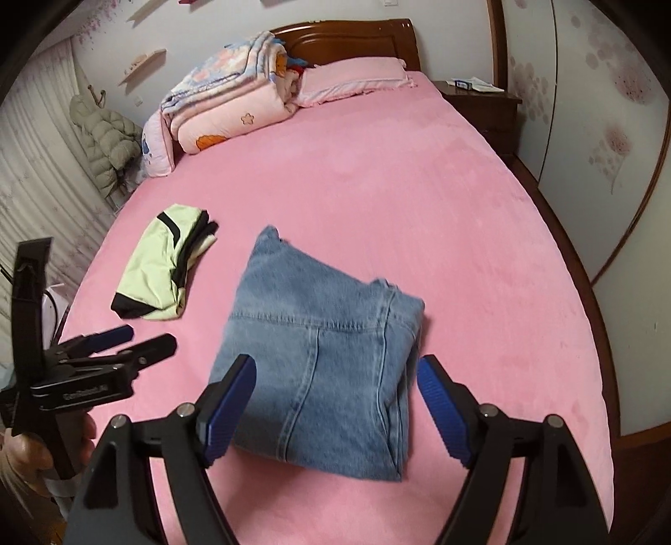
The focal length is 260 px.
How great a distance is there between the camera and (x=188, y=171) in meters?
0.975

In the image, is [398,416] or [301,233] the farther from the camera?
[301,233]

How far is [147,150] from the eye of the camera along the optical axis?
0.986 m

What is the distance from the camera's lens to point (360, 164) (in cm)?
61.3

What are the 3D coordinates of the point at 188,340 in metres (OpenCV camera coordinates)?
(-0.282, 0.104, 0.424)

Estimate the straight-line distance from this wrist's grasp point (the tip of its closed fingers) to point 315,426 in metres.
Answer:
0.172

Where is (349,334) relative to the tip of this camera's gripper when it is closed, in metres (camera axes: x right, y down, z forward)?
(0.014, 0.021, 0.173)

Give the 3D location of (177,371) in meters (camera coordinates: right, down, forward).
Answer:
(-0.297, 0.159, 0.392)

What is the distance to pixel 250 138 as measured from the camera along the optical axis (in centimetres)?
97.2

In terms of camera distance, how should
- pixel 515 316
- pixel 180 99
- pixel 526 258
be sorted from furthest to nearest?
pixel 180 99 → pixel 526 258 → pixel 515 316

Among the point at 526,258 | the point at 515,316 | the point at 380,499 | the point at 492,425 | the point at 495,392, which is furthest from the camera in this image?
the point at 526,258

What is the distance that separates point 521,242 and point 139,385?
80.3 centimetres

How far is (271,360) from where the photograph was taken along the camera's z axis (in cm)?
30.3

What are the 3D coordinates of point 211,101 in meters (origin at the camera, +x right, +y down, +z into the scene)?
(-0.593, -0.875, 0.879)

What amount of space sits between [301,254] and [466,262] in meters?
0.262

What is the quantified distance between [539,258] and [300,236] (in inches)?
18.05

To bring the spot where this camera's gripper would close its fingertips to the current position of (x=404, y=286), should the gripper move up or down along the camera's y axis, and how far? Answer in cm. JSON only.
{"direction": "up", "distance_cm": 3.5}

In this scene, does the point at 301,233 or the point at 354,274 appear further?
the point at 301,233

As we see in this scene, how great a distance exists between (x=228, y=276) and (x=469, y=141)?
2.404ft

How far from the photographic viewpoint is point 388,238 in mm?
448

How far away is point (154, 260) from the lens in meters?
0.535

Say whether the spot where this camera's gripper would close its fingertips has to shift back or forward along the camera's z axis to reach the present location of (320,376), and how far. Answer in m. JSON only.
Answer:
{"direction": "forward", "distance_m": 0.161}

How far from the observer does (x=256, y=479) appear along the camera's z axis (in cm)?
25.4

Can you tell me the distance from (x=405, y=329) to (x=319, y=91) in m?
1.286

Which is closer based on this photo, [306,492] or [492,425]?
[492,425]

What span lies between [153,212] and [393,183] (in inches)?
37.16

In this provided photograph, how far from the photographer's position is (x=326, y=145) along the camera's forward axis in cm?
73.1
